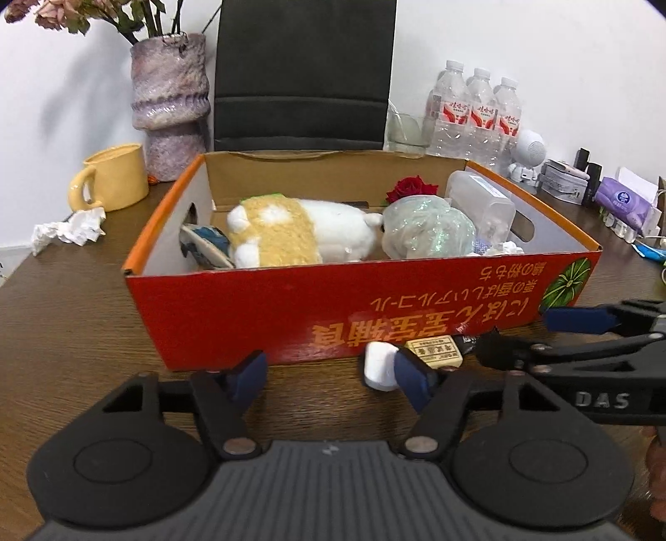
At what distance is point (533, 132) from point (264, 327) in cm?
65.1

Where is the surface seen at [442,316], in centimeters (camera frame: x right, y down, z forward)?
(6.5, 2.2, 17.4)

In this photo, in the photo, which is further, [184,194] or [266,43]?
[266,43]

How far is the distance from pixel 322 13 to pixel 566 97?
1.924 feet

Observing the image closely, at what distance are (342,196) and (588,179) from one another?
2.098ft

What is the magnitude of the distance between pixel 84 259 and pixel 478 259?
349mm

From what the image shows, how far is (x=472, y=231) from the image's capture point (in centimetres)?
20.0

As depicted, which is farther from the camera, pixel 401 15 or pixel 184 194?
pixel 401 15

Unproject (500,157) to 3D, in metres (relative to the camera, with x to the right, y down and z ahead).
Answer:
(0.336, -0.243, 0.522)

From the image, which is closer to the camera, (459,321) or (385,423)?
(385,423)

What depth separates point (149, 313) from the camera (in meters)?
0.13

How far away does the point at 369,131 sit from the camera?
0.42m

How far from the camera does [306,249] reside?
18.8 centimetres

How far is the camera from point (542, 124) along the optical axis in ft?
1.72

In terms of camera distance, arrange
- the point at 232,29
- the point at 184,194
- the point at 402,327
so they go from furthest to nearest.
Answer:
1. the point at 232,29
2. the point at 184,194
3. the point at 402,327

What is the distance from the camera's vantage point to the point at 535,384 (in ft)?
0.25

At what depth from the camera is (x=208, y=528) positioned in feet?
0.11

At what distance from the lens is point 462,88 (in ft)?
1.47

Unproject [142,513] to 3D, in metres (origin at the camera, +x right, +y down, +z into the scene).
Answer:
(-0.032, 0.040, 0.034)

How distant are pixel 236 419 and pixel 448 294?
5.13 inches

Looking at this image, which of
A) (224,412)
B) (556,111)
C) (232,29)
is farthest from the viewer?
(556,111)

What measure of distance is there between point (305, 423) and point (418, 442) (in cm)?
9.9

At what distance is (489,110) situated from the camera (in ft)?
1.51
